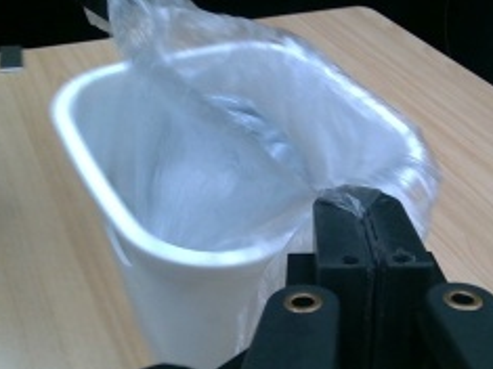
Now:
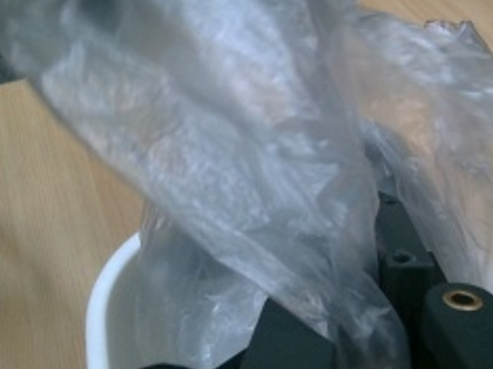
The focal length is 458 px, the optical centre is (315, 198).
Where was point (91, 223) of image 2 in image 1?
[24, 163]
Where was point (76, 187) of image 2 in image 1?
[10, 138]
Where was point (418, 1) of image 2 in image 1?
[320, 22]
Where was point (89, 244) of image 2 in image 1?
[22, 179]
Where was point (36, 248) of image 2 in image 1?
out of view
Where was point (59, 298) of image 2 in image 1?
out of view
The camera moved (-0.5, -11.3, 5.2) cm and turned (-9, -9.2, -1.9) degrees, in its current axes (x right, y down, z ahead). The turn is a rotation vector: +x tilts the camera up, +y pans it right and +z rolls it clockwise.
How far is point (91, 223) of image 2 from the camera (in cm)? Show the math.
Same point in image 1: (24, 163)
Lens distortion: small
With the camera's turn undone = (24, 163) rotated by (9, 9.2, 1.9) degrees = (115, 87)
Disparity in y = 87 − 223 = -136 px
Pixels from centre = 87 − 198 = -111 px
Depth = (focal length × move down − pixels from centre × move ahead) / disparity = (458 × (-11.3) − (-111) × 5.2) / (-136) = (-5175.4 − (-577.2)) / (-136) = -4598.2 / (-136) = 33.8 cm
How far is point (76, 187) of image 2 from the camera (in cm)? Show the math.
Same point in image 1: (10, 138)
Lens distortion: small
With the camera's turn undone = (10, 138) rotated by (9, 9.2, 1.9) degrees = (102, 63)
Disparity in y = 63 − 187 = -124 px
Pixels from centre = 63 − 198 = -135 px
Depth = (focal length × move down − pixels from centre × move ahead) / disparity = (458 × (-11.3) − (-135) × 5.2) / (-124) = (-5175.4 − (-702)) / (-124) = -4473.4 / (-124) = 36.1 cm
